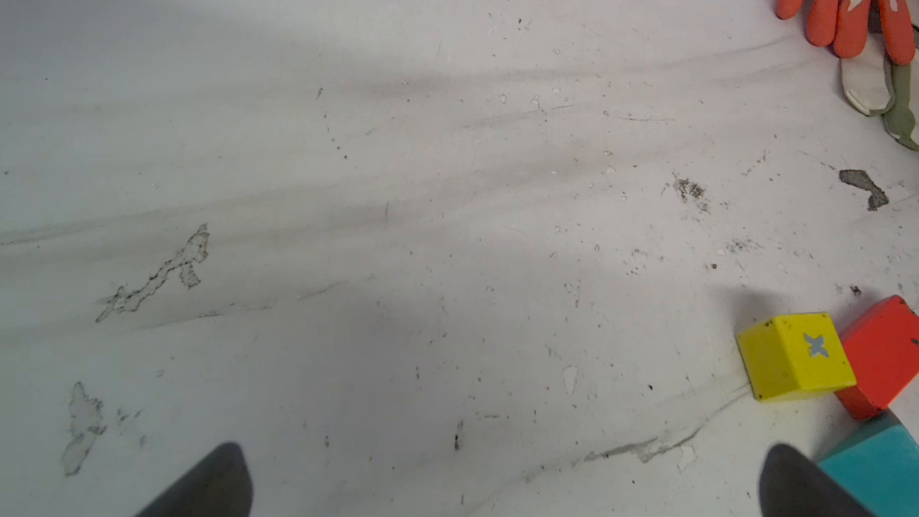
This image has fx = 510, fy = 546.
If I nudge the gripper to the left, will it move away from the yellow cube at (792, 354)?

yes

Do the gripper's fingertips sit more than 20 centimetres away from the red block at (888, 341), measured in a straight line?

yes

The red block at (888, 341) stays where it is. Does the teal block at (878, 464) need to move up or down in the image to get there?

up

